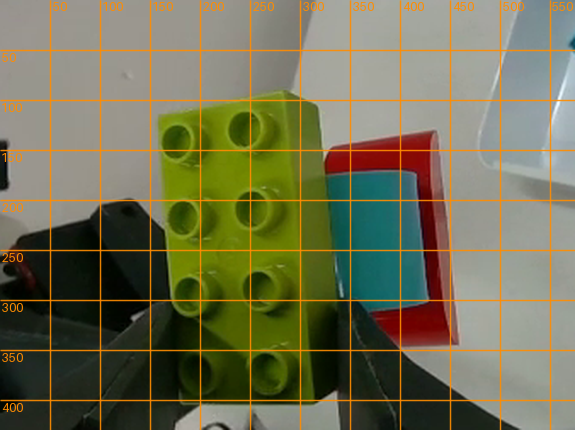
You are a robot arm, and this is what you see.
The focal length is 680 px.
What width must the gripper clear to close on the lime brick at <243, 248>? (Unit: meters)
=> 0.034
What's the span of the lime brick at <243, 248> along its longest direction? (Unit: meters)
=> 0.060
